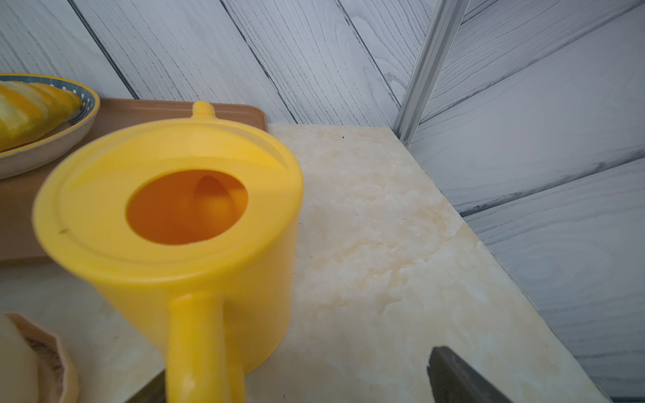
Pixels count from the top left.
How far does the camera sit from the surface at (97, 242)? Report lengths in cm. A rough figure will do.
7 cm
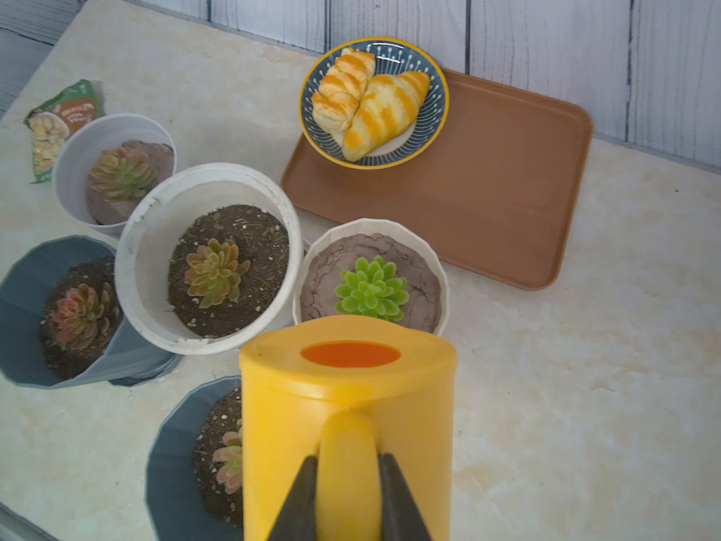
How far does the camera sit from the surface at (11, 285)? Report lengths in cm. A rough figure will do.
28 cm
